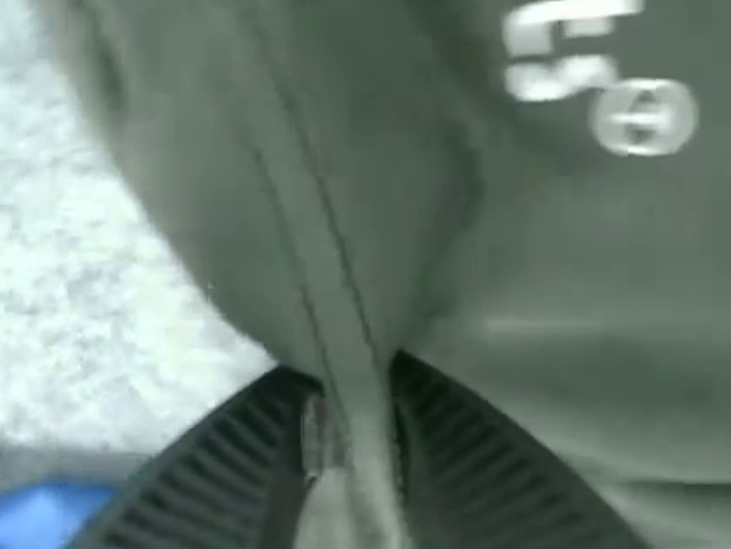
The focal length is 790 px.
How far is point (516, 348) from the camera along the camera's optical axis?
0.460 ft

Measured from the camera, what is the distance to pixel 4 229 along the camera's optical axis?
145 mm

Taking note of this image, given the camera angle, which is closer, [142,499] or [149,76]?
[142,499]

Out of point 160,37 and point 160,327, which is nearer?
point 160,37

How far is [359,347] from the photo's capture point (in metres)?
0.13

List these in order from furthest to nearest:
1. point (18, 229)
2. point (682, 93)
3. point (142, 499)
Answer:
1. point (18, 229)
2. point (682, 93)
3. point (142, 499)

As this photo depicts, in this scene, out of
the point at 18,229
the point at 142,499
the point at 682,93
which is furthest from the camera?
the point at 18,229

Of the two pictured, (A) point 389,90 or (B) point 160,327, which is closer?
(A) point 389,90

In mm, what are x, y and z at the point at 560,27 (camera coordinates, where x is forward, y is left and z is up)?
(117, -30, 37)

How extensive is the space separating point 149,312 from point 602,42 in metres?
0.09

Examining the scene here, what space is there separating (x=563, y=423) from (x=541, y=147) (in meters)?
0.05

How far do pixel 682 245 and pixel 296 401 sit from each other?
0.223 ft

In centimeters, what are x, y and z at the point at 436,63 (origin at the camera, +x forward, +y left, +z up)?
(12.3, -1.1, 3.3)

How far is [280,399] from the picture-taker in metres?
0.12

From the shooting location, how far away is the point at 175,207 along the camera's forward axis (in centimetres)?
13.4

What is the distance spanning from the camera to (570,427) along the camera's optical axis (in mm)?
143

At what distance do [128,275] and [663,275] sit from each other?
3.76 inches

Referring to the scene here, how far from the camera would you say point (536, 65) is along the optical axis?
0.393ft

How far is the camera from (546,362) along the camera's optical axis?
0.14m

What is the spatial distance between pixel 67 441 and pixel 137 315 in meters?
0.03

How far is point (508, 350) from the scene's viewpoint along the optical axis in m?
0.14

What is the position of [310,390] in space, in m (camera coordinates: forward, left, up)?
(0.121, 0.008, -0.018)

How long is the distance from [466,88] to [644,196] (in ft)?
0.11
